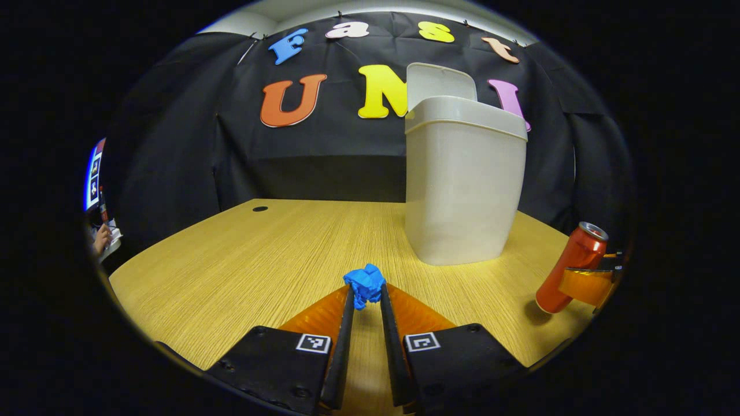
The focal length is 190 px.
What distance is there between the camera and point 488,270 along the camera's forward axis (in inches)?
9.28

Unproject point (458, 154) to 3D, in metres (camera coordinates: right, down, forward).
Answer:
(0.111, -0.083, 0.198)

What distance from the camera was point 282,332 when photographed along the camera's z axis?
6.4 cm

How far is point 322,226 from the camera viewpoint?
0.417 m

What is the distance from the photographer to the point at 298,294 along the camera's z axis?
0.195m

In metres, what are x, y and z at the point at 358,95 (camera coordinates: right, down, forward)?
(-0.035, -0.497, 0.551)

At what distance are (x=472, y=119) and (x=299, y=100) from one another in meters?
0.674

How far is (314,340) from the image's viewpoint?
0.062 metres

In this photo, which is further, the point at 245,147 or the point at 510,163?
the point at 245,147

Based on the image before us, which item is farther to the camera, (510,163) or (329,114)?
(329,114)

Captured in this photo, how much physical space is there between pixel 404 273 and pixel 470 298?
104 millimetres

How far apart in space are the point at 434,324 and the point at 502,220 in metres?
0.234

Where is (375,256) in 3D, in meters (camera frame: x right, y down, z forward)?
(0.012, 0.080, 0.298)

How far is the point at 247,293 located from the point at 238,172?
27.66 inches

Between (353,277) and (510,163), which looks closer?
(353,277)

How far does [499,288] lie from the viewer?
190mm

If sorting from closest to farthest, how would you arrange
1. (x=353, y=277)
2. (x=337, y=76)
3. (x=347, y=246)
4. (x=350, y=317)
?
1. (x=350, y=317)
2. (x=353, y=277)
3. (x=347, y=246)
4. (x=337, y=76)

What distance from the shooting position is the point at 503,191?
0.212 meters

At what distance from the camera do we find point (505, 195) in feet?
0.704

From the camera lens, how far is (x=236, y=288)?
18.3 centimetres

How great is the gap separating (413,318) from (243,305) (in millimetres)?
195

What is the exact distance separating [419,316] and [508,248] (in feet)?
1.088

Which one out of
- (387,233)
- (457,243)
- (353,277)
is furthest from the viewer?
(387,233)
